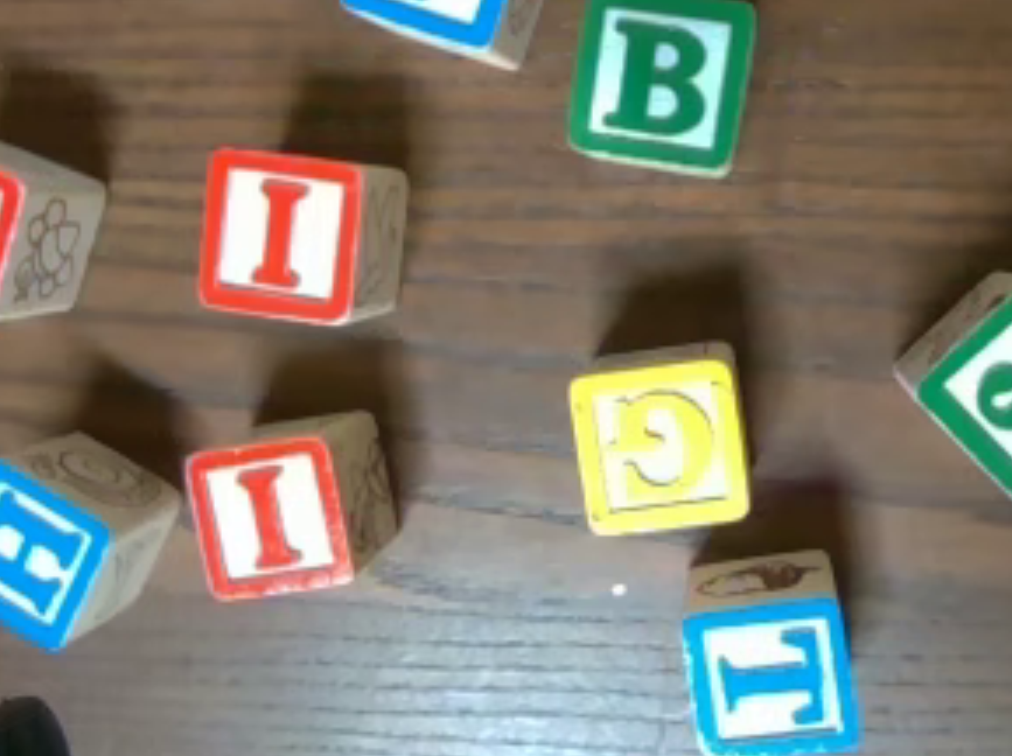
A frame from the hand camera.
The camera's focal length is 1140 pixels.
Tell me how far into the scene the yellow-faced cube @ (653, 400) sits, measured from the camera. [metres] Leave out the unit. 0.209
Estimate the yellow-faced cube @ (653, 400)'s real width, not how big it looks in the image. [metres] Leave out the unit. 0.030
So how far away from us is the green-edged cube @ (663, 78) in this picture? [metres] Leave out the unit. 0.202
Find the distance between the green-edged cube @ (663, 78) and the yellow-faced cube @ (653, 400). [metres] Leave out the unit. 0.058
